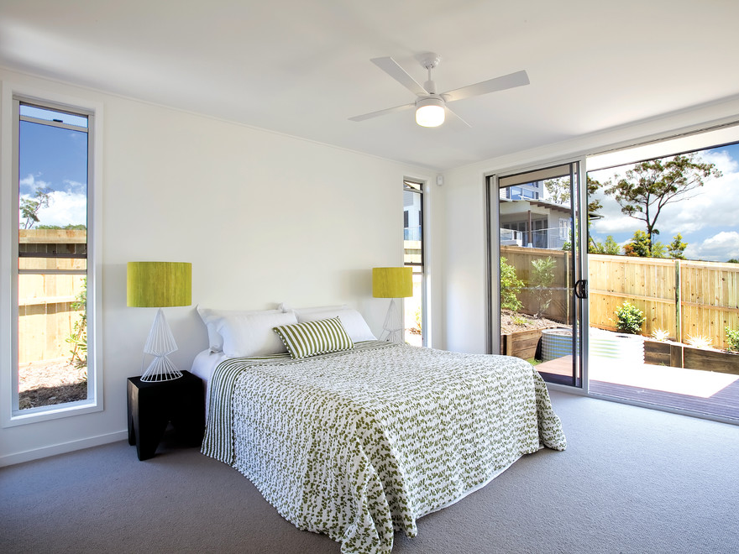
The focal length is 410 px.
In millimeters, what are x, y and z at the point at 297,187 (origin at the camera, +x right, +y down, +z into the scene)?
(-692, -872, 4049)

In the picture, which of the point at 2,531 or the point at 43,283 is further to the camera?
the point at 43,283

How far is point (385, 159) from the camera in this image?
15.5 feet

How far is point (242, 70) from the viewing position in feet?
8.95

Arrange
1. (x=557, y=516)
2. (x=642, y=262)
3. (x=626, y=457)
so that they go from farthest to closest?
(x=642, y=262)
(x=626, y=457)
(x=557, y=516)

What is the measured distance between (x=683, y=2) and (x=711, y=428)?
304 cm

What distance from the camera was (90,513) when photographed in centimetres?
218

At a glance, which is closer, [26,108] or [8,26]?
[8,26]

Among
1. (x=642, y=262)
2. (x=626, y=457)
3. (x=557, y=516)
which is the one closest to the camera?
(x=557, y=516)

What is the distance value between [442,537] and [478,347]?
320cm

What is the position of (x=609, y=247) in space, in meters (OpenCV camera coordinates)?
(3.68, -0.46, 6.12)

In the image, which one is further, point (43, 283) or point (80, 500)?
point (43, 283)

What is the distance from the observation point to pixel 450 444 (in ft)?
7.21

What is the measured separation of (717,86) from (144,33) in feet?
12.4

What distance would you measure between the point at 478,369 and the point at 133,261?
258cm

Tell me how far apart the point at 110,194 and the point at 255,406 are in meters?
1.94

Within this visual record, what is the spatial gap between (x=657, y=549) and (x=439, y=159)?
399 centimetres

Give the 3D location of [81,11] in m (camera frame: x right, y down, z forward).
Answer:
(-1.44, -1.33, 2.13)

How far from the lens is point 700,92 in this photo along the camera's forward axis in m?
2.95

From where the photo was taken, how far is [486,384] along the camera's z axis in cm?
249

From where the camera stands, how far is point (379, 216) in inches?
185

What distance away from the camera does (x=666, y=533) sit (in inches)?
72.6

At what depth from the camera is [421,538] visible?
1.89 metres
